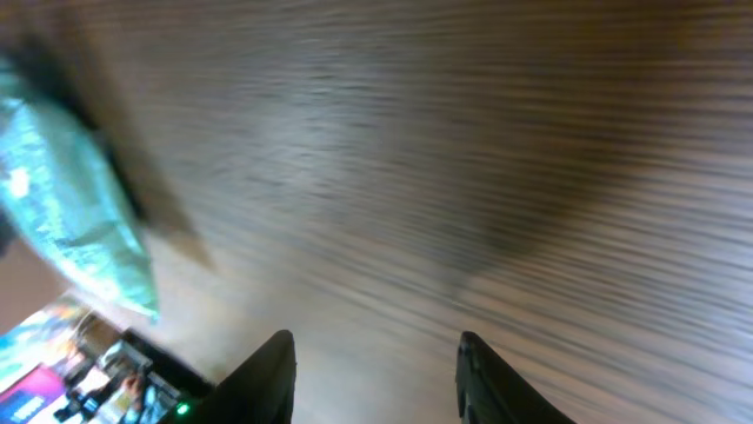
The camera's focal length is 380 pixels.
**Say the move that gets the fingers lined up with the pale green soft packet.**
136 mm left and 5 mm up.

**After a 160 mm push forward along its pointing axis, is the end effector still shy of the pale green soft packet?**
No.

